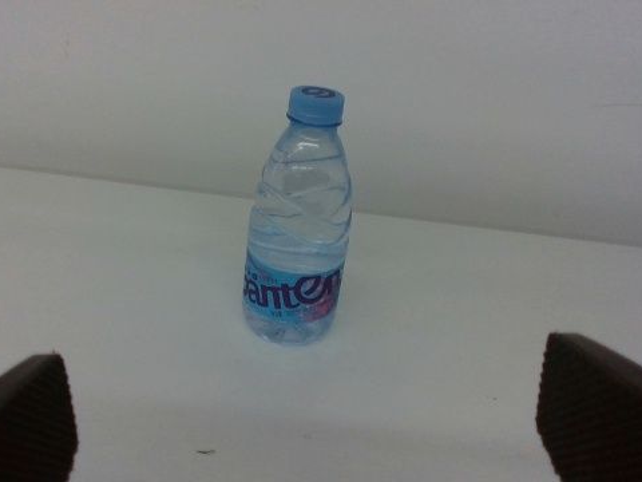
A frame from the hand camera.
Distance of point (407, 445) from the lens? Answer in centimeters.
35.0 centimeters
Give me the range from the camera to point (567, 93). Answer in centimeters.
62.5 centimeters
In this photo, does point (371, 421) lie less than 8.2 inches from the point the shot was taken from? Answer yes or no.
no
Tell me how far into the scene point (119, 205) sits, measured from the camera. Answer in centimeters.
54.1 centimeters
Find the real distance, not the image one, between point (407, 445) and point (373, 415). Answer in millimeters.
26 millimeters
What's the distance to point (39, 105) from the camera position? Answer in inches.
23.5 inches
